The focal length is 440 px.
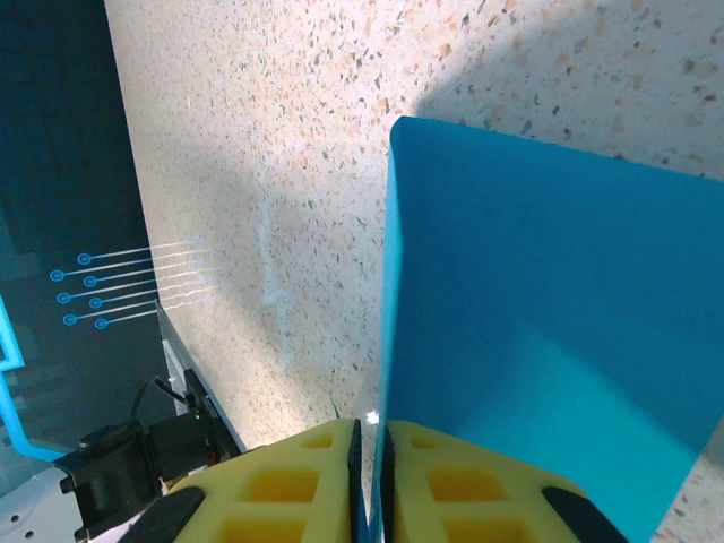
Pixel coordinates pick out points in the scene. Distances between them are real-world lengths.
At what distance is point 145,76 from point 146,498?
16.50 inches

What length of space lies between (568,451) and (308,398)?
168 mm

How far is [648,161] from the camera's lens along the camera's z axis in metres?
0.081

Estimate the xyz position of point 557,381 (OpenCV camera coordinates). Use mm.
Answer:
(46, 25, 106)

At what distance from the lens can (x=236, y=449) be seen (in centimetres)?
45.2

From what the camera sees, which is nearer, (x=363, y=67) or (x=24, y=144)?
(x=363, y=67)

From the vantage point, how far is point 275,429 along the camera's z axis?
318mm

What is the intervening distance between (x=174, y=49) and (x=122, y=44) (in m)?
0.240

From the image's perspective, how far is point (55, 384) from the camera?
0.696m

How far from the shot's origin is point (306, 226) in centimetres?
20.6

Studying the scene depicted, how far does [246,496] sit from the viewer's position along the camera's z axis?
6.5 centimetres

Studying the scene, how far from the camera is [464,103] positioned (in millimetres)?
114

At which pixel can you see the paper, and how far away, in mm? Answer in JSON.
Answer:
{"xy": [543, 338], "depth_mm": 107}

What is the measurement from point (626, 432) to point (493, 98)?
0.081 m

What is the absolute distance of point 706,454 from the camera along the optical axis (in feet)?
0.275

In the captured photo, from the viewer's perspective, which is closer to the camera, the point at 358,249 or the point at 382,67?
the point at 382,67

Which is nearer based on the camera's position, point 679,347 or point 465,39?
point 679,347

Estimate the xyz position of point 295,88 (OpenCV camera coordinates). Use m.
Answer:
(-0.029, -0.079, 0.186)
